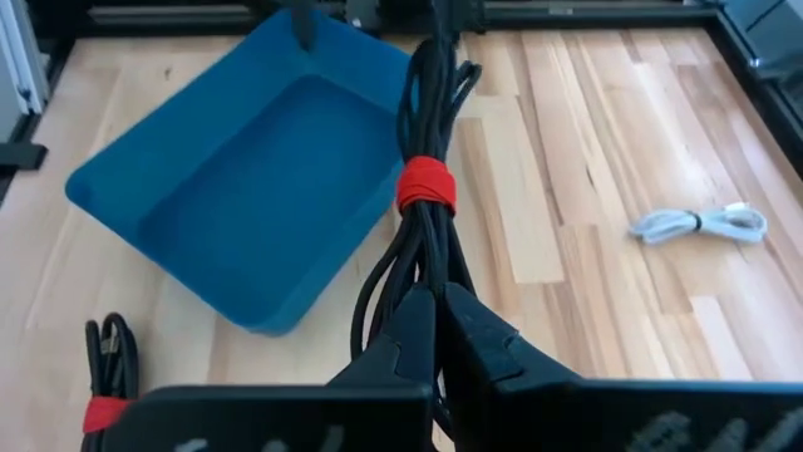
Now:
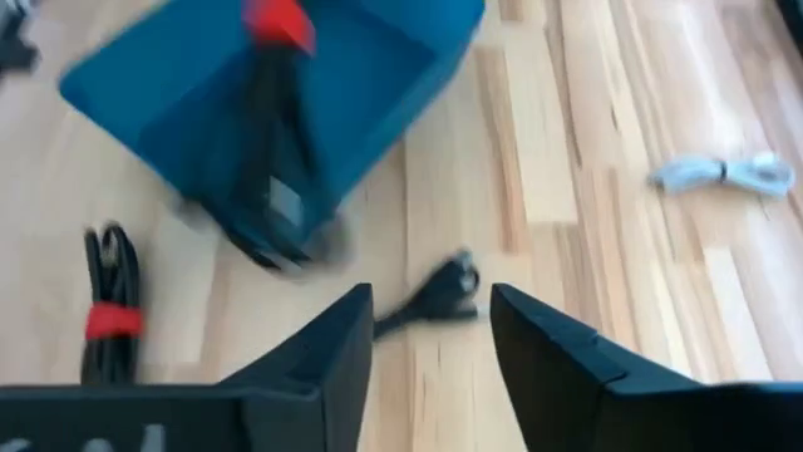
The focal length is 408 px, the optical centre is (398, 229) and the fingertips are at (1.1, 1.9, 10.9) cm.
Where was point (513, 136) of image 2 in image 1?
[496, 199]
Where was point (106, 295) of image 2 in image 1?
[105, 389]
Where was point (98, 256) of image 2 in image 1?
[98, 349]
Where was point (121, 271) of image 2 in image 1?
[120, 362]
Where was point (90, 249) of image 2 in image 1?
[91, 343]
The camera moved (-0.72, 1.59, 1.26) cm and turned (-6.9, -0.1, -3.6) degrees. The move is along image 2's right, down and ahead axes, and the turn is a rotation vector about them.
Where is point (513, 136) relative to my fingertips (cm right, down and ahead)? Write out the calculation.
Match in image 1: (496, 199)
Lens distortion: small, but there's too little parallax to triangulate reliably
Estimated depth ≈ 34.2 cm
Right of the camera = (x - centre x) · depth / focal length = (513 - 398) · 34.2 / 408 = 9.6 cm
Down from the camera = (y - centre y) · depth / focal length = (136 - 229) · 34.2 / 408 = -7.8 cm
Offset = (right, down, depth) - fingertips = (9.6, -7.8, 34.2) - (1.1, 1.9, 10.9) = (8.5, -9.7, 23.3) cm
Between the fingers? no
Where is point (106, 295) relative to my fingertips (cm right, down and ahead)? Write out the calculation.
Match in image 1: (105, 389)
Lens distortion: small
With the camera's turn undone = (105, 389) rotated by (6.9, 0.1, 3.6) degrees = (109, 317)
Shift in y = 317 - 295 = 22 px
Pixels from centre = 317 - 229 = 88 px
Depth = (focal length · move down - pixels from centre · move ahead) / shift = (408 · 1.59 - 88 · 1.26) / 22 = (648.72 - 110.88) / 22 = 537.84 / 22 = 24.4 cm
Right of the camera ≈ -17.7 cm
Down from the camera ≈ 4.0 cm
Offset = (right, down, depth) - fingertips = (-17.7, 4.0, 24.4) - (1.1, 1.9, 10.9) = (-18.8, 2.1, 13.5) cm
Between the fingers? no
